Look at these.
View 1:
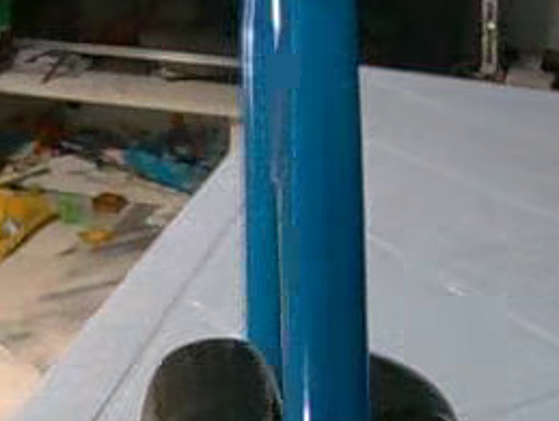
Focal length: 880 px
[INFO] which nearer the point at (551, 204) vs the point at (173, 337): point at (173, 337)
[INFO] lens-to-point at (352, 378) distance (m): 0.066
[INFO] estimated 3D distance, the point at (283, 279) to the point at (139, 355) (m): 0.319
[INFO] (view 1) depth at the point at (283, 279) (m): 0.073
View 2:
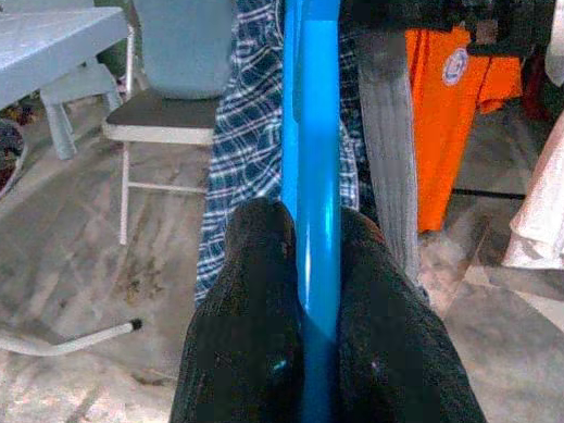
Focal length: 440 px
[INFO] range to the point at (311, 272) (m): 0.067
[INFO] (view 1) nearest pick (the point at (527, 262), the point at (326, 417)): point at (326, 417)
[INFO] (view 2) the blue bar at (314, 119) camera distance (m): 0.078
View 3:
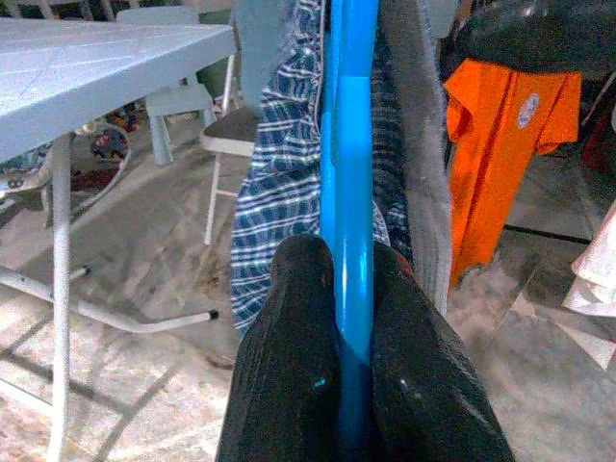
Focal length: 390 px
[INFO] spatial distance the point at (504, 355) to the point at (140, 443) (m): 0.877
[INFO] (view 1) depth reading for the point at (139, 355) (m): 0.380
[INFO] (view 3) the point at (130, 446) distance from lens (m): 0.792
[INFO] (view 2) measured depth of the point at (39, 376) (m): 0.953
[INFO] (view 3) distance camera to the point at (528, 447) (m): 0.818
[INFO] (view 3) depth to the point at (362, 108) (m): 0.083
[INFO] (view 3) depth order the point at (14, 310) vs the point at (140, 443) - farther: point at (14, 310)
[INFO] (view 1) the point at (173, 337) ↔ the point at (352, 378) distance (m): 0.335
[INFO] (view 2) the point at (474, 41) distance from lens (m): 0.232
